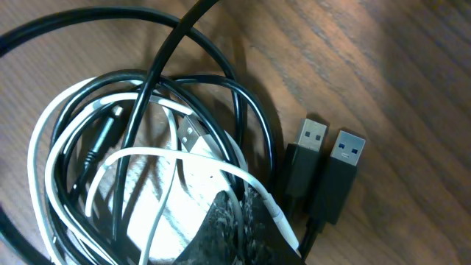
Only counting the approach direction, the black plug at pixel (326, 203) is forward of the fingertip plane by 1cm.
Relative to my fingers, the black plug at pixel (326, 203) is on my right.
